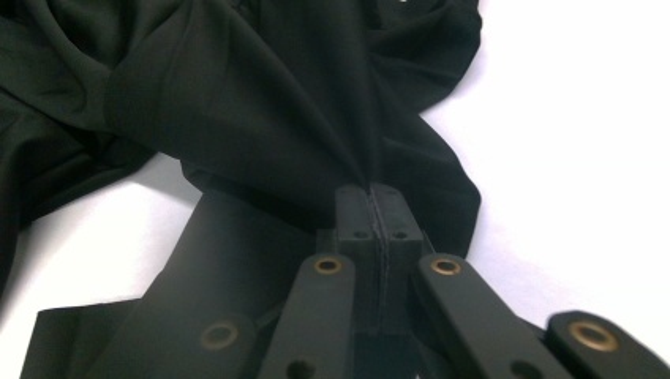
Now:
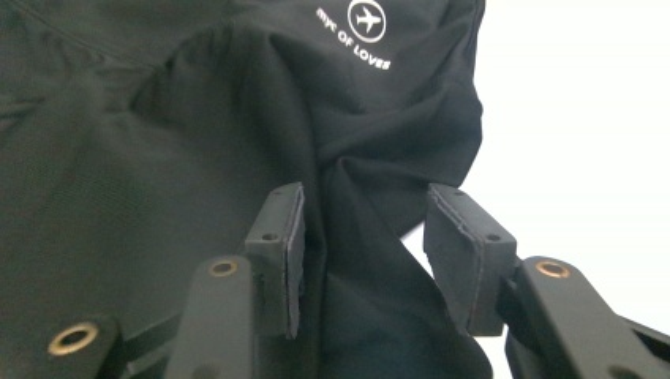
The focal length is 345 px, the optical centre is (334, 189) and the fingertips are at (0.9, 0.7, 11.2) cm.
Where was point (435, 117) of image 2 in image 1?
[439, 24]
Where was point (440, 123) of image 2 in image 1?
[444, 28]
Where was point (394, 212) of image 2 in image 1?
[411, 97]
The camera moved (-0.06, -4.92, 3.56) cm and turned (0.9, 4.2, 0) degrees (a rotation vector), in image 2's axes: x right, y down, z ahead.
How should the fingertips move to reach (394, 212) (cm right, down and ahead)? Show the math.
Same point in image 1: (411, 97)
Lens distortion: small
Corrected for the turn = (411, 97) rotated by (-0.9, -4.2, 0) degrees = (385, 104)
Disparity in y = 104 - 212 = -108 px
Pixels from centre = 104 - 189 = -85 px
Depth = (focal length * move down - pixels from centre * move ahead) / disparity = (345 * (-4.92) - (-85) * 3.56) / (-108) = (-1697.4 - (-302.6)) / (-108) = -1394.8 / (-108) = 12.9 cm
Right of the camera = (x - centre x) * depth / focal length = (394 - 334) * 12.9 / 345 = 2.2 cm
Down from the camera = (y - centre y) * depth / focal length = (212 - 189) * 12.9 / 345 = 0.9 cm
From the fingertips = (right, down, depth) - fingertips = (2.2, 0.9, 12.9) - (0.9, 0.7, 11.2) = (1.3, 0.2, 1.7) cm
Between the fingers? no
